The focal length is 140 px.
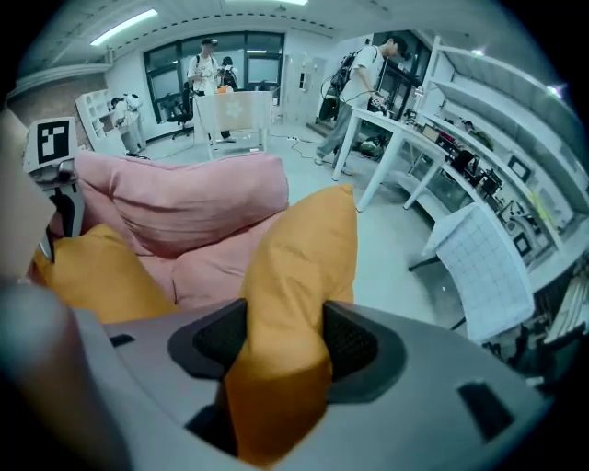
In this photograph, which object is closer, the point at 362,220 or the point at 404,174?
the point at 362,220

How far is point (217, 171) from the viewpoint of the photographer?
0.857 ft

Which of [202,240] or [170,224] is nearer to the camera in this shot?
[170,224]

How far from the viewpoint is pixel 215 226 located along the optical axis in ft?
0.962

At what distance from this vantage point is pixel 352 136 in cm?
103.6

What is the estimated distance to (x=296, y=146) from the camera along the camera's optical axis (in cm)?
199.0

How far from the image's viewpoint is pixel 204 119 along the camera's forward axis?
1.069 meters

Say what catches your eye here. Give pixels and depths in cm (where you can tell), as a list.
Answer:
- raised pink bolster (184, 199): 23.8 cm
- cushion (299, 267)

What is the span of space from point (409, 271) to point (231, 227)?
1186 millimetres

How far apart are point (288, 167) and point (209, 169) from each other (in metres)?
1.435

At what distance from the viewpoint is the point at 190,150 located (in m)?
1.857

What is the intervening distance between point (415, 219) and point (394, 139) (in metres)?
0.992

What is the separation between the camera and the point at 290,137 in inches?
89.05

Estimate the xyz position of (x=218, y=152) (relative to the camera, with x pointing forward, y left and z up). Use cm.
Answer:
(172.5, 99.8, 122.7)

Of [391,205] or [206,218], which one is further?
[391,205]

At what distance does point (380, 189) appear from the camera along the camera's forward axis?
4.735 feet

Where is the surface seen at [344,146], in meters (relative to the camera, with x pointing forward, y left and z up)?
(1.122, -0.542, 0.846)

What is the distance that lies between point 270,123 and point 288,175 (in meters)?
0.667
